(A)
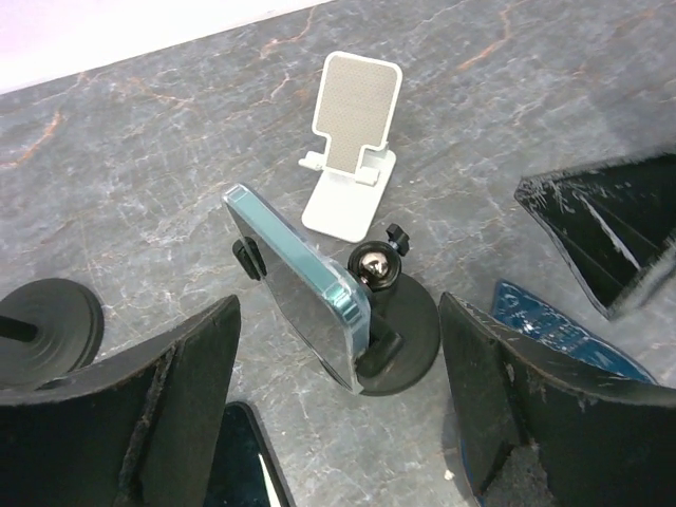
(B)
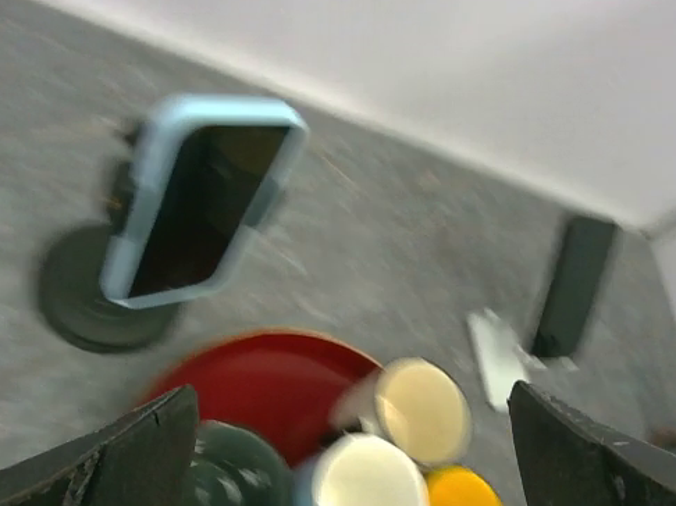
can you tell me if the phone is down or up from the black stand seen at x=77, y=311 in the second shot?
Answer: up
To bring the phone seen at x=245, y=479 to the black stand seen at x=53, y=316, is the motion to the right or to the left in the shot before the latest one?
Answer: left
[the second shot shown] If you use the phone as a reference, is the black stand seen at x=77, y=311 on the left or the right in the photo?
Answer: left
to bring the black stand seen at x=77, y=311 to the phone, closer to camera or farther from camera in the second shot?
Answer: closer
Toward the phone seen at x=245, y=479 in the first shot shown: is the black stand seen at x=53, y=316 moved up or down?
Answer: down
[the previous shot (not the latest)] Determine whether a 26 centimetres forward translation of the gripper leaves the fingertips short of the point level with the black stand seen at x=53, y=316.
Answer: No
